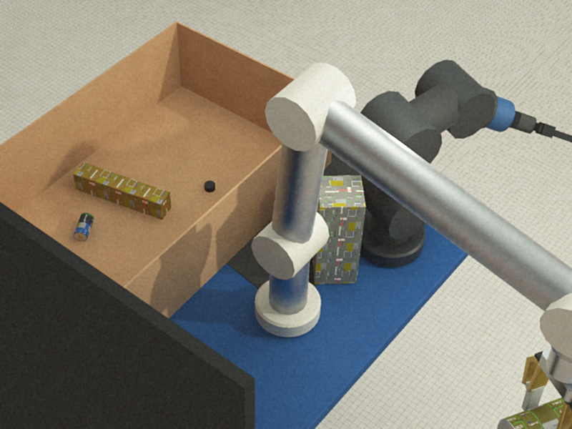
Subtracting the depth of the battery at (84, 227) from that of point (493, 11) gives 1.87 meters.
Compared with point (196, 189), point (474, 36) is farther from the lens by 1.65 meters.
From where the picture was taken, point (175, 307) is about 1.69 meters away.
From the camera's viewpoint, the farther of point (114, 85) and point (440, 215) is point (114, 85).
From where the picture was taken, the box at (122, 190) is about 1.84 meters away.
Point (114, 85) and the battery at (84, 227) sit about 0.31 meters from each other.
Point (63, 126) has a depth from the camera of 1.85 meters.
